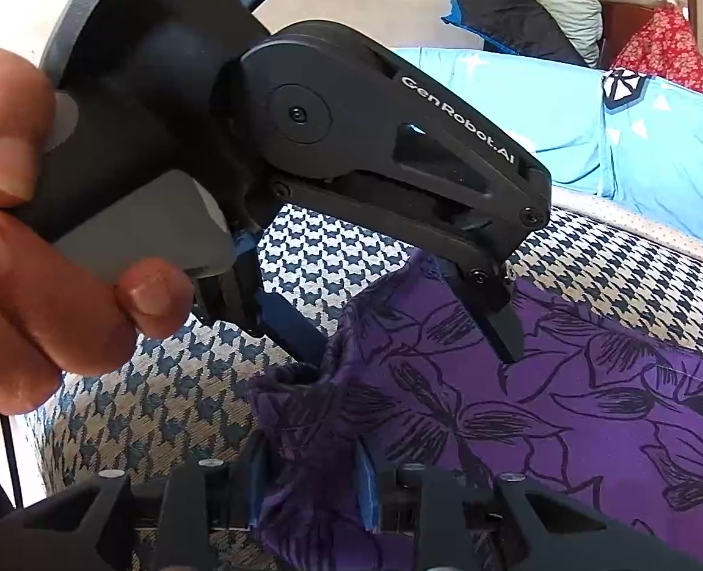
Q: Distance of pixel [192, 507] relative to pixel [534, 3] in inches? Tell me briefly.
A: 66.0 inches or so.
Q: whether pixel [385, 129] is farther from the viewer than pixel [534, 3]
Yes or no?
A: No
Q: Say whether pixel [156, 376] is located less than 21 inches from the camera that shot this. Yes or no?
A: Yes
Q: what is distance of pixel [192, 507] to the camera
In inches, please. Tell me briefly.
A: Pixel [192, 507] sits about 2.7 inches away.
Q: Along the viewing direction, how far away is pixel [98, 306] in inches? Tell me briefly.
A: About 3.4 inches.
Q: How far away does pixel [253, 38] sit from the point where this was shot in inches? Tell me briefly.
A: It's 4.1 inches away.
